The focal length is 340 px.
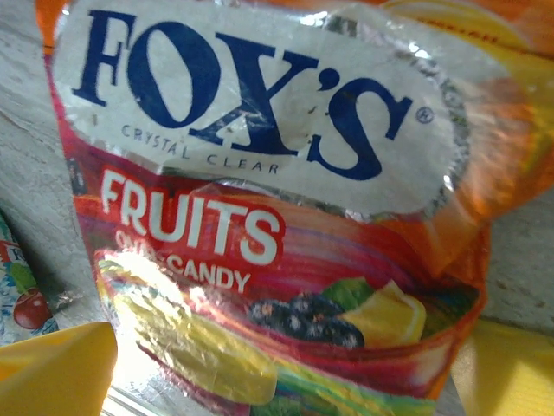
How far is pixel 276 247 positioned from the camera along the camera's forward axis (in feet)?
0.223

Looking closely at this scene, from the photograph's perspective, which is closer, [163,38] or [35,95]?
[163,38]

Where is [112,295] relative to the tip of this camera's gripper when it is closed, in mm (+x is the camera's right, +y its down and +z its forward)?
(-49, -10, 3)

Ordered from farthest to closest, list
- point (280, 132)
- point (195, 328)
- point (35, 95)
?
point (35, 95) → point (195, 328) → point (280, 132)

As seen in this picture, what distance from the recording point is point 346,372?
0.250ft

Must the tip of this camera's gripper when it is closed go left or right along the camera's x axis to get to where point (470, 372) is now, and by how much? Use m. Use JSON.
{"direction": "right", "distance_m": 0.047}

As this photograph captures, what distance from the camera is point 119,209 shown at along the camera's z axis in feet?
0.260

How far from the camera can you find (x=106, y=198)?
8.0 cm

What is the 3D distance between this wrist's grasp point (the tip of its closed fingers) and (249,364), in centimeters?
1.1

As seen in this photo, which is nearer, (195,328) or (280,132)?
(280,132)

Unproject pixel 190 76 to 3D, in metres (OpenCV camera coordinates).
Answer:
(-0.017, -0.025, 0.065)

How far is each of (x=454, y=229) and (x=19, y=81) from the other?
15.9 centimetres

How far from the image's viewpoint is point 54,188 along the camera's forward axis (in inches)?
6.00

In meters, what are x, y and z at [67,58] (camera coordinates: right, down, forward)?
(-0.048, -0.034, 0.077)

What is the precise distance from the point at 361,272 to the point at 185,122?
4.6 cm

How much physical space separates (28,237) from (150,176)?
0.160 metres

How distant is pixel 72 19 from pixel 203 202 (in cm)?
5.1

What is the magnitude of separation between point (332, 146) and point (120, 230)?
0.055 m

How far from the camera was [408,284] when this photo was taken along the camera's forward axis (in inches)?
2.64

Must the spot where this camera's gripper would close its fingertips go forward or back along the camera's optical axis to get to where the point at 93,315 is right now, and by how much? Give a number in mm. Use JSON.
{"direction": "forward", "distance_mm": 100}

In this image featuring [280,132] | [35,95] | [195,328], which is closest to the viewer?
[280,132]

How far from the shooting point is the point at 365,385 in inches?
3.03

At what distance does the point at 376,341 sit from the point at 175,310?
50 millimetres

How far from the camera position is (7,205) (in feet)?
0.589

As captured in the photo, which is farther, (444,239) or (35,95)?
(35,95)

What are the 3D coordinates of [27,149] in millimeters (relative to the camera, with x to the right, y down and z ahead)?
(-111, -26, 148)

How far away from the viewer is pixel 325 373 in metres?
0.078
